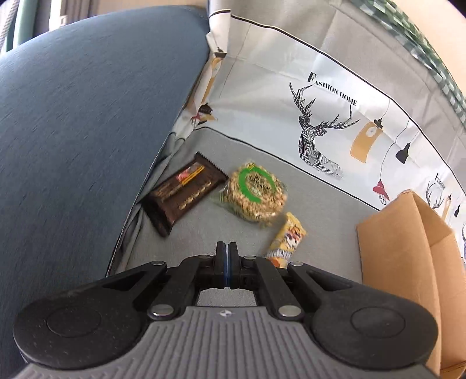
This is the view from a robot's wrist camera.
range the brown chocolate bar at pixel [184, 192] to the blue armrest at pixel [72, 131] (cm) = 16.7
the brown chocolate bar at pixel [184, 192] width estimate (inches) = 1.9
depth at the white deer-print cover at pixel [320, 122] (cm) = 43.6
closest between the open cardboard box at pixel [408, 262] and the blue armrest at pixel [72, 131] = blue armrest
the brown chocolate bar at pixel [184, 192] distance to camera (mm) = 248
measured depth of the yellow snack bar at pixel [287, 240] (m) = 0.251
